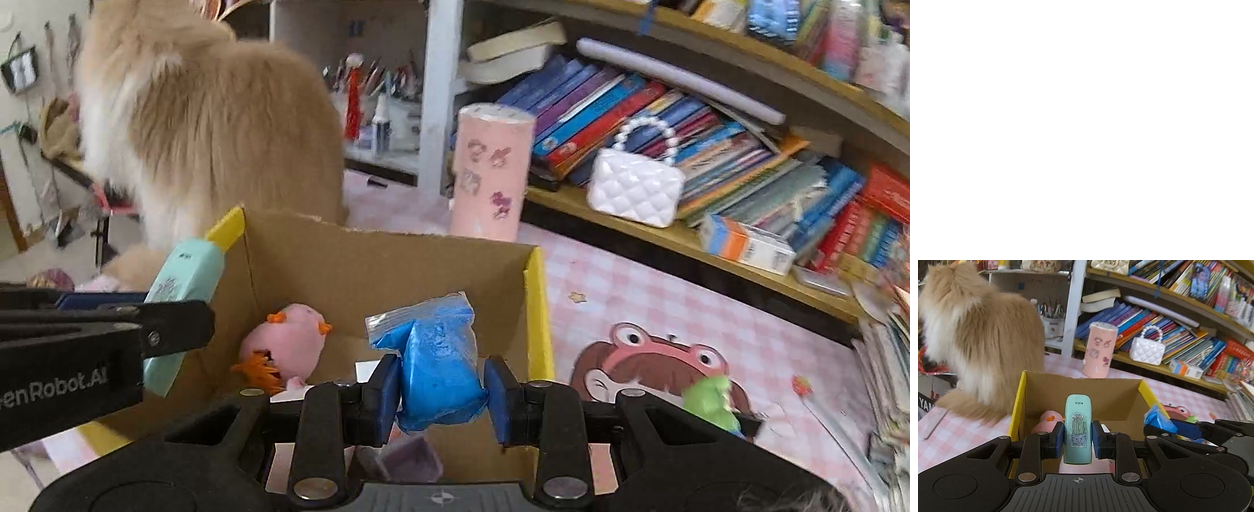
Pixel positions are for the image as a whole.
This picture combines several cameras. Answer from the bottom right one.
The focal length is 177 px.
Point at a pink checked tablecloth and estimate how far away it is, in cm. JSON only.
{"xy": [961, 432], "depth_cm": 29.7}
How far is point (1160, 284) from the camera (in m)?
0.54
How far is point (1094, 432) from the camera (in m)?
0.12
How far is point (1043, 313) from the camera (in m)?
0.80
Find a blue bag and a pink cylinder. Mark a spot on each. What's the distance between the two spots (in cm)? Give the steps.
Blue bag: at (1159, 417), depth ≈ 19.4 cm
Pink cylinder: at (1099, 351), depth ≈ 51.4 cm
Difference across the image ≈ 14.0 cm
Depth difference = 51.4 - 19.4 = 32.0 cm
Straight-line distance = √(difference across the image² + depth difference²) = √(14.0² + 32.0²) = 34.9 cm
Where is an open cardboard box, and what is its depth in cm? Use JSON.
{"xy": [1098, 394], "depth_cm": 35.7}
